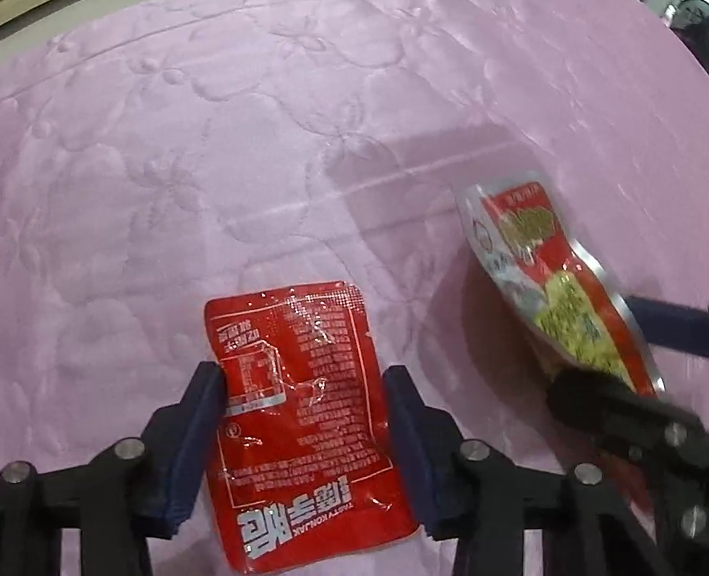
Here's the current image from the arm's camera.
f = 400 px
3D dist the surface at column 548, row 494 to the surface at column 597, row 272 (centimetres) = 10
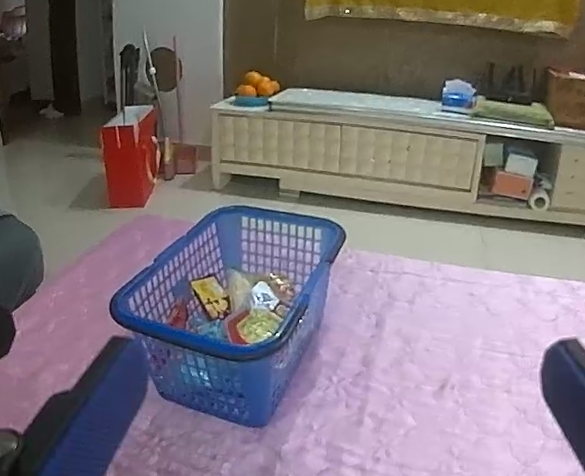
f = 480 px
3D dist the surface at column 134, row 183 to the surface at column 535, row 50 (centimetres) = 183
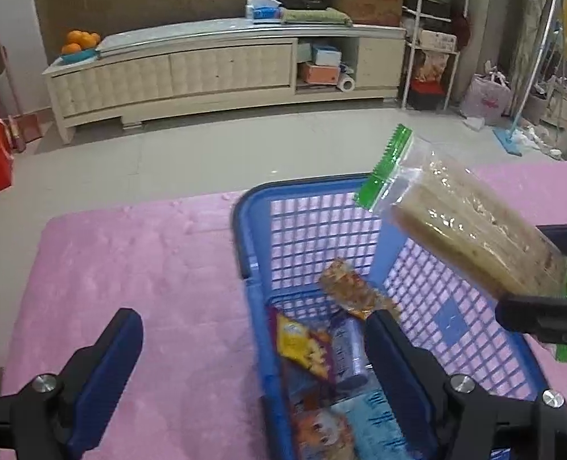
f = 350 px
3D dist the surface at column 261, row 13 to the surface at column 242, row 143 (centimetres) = 61
